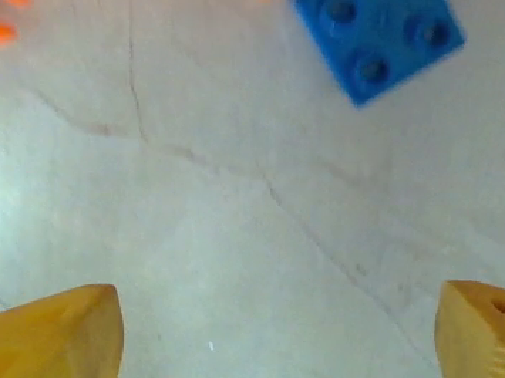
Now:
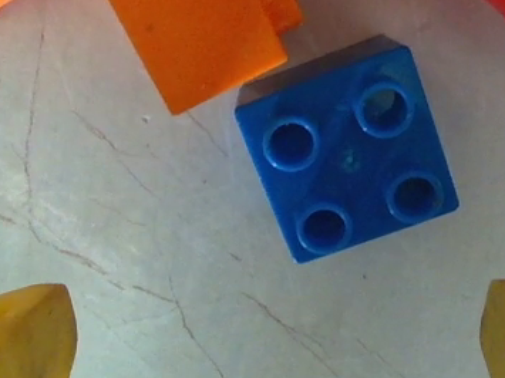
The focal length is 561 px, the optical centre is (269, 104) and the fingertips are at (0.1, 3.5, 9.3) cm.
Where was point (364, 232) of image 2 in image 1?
[402, 71]
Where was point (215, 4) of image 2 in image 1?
out of view
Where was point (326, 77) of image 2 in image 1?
out of view
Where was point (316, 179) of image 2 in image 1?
[361, 38]
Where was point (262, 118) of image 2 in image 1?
[316, 2]
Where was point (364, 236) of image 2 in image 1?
[403, 74]
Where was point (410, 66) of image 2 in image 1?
out of view
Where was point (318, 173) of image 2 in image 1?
[361, 33]
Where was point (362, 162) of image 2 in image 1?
[392, 21]
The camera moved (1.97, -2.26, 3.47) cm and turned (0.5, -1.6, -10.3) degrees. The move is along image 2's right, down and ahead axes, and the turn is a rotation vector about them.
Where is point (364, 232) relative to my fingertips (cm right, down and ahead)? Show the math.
Same point in image 1: (402, 71)
Lens distortion: small
Corrected for the turn = (402, 71) rotated by (-0.5, 1.6, 10.3) degrees = (422, 102)
Shift in y = 102 − 232 = -130 px
Pixels from centre = 102 − 104 = -2 px
Depth = (focal length × move down − pixels from centre × move ahead) ÷ shift = (561 × (-2.26) − (-2) × 3.47) ÷ (-130) = (-1267.86 − (-6.94)) ÷ (-130) = -1260.92 ÷ (-130) = 9.7 cm
Right of the camera = (x − centre x) × depth ÷ focal length = (364 − 269) × 9.7 ÷ 561 = 1.6 cm
Down from the camera = (y − centre y) × depth ÷ focal length = (232 − 104) × 9.7 ÷ 561 = 2.2 cm
From the fingertips = (right, down, depth) − fingertips = (1.6, 2.2, 9.7) − (0.1, 3.5, 9.3) = (1.5, -1.3, 0.4) cm
Between the fingers? maybe
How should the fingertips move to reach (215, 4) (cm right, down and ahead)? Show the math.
Same point in image 1: out of view, so can't triangulate
Estimated depth ≈ 7.9 cm
Right of the camera = (x − centre x) × depth ÷ focal length = (215 − 269) × 7.9 ÷ 561 = -0.8 cm
Down from the camera = (y − centre y) × depth ÷ focal length = (4 − 104) × 7.9 ÷ 561 = -1.4 cm
From the fingertips = (right, down, depth) − fingertips = (-0.8, -1.4, 7.9) − (0.1, 3.5, 9.3) = (-0.9, -4.9, -1.4) cm
Between the fingers? no
